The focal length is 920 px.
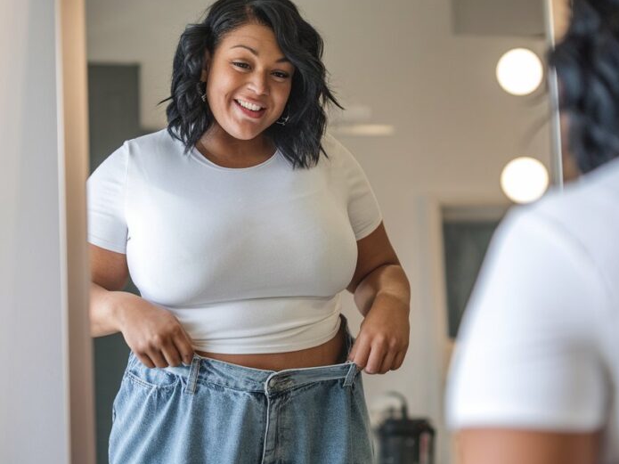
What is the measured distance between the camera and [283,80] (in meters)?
1.32

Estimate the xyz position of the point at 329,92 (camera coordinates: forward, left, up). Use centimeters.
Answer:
(138, -3, 21)

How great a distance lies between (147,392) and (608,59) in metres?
0.89

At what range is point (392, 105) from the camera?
145 cm

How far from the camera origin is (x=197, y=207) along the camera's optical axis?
50.4 inches

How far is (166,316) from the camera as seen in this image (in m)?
1.27

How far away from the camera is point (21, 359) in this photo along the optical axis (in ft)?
4.48

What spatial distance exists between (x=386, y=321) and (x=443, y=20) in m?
0.50

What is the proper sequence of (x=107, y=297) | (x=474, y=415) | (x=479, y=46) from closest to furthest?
(x=474, y=415) → (x=107, y=297) → (x=479, y=46)

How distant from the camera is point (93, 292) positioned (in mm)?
1307

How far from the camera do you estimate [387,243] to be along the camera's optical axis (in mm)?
1411

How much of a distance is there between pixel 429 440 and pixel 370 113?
1.70 ft

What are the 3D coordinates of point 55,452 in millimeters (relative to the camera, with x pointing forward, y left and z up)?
(1369, 374, -326)

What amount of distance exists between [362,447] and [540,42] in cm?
75

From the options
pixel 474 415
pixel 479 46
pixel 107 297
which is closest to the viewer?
pixel 474 415

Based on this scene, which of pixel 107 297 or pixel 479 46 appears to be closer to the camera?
pixel 107 297

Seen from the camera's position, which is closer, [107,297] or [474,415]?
[474,415]

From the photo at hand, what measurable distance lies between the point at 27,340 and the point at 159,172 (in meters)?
0.32

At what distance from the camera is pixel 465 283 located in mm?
1499

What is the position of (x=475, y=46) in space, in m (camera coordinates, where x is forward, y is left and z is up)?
(1.53, -0.28, 0.31)

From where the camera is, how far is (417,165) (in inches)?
57.6

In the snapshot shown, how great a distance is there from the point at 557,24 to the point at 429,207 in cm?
42
